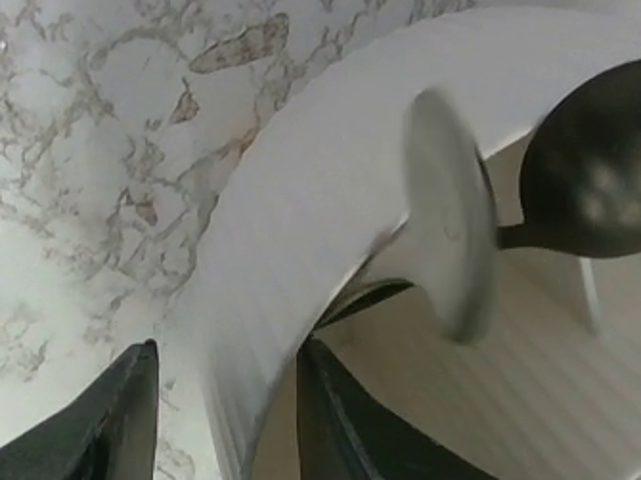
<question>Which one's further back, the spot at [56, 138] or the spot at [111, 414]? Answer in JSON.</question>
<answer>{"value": "spot at [56, 138]"}</answer>
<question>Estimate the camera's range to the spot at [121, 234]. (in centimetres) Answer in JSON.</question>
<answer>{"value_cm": 20}</answer>
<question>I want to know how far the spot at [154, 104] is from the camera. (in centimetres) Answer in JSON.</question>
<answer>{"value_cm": 19}</answer>
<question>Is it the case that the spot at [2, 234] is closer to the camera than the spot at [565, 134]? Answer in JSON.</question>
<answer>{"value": false}</answer>
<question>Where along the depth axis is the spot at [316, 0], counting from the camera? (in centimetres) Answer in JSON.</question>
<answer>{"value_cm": 19}</answer>
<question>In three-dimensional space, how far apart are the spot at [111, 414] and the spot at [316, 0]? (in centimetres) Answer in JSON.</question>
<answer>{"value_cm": 13}</answer>
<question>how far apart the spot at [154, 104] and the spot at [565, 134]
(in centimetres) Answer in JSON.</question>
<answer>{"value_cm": 10}</answer>
